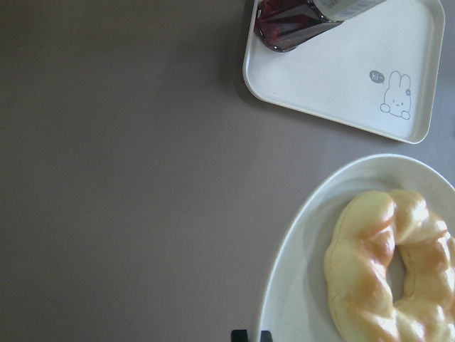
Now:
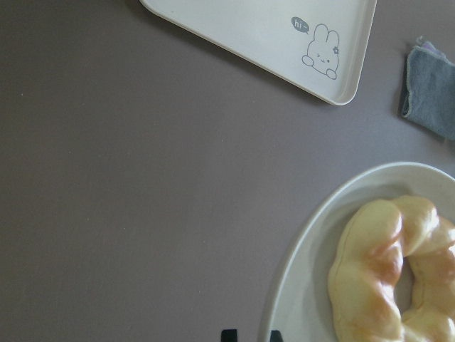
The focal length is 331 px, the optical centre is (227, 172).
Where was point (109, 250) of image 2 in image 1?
[244, 301]
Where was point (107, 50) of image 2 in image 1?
[229, 138]
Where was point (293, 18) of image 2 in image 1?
[370, 73]
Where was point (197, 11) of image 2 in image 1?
[293, 87]
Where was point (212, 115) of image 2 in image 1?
[311, 174]
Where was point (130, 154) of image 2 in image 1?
[252, 221]
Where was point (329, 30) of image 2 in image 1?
[401, 75]
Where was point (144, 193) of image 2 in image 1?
[265, 251]
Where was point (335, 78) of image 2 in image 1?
[408, 118]
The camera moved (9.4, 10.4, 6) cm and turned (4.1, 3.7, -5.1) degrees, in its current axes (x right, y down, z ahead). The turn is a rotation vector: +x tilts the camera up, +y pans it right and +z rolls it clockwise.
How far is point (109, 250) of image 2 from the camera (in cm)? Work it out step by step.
Match in image 1: (244, 301)
Lens distortion: small
Without the rotation = (244, 301) rotated by (-4.1, -3.7, 5.1) degrees = (210, 329)
Shift in x = 210 − 109 = 101 px
Pixels from centre = 210 − 227 = -17 px
Depth = (focal length × move right − pixels from centre × move ahead) ÷ shift = (331 × 9.4 − (-17) × 6) ÷ 101 = (3111.4 − (-102)) ÷ 101 = 3213.4 ÷ 101 = 31.8 cm
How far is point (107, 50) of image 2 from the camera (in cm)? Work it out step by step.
Match in image 1: (229, 138)
Lens distortion: small
Without the rotation = (229, 138) rotated by (-4.1, -3.7, 5.1) degrees = (210, 161)
Shift in y = 161 − 50 = 111 px
Pixels from centre = 161 − 172 = -11 px
Depth = (focal length × move down − pixels from centre × move ahead) ÷ shift = (331 × 10.4 − (-11) × 6) ÷ 111 = (3442.4 − (-66)) ÷ 111 = 3508.4 ÷ 111 = 31.6 cm
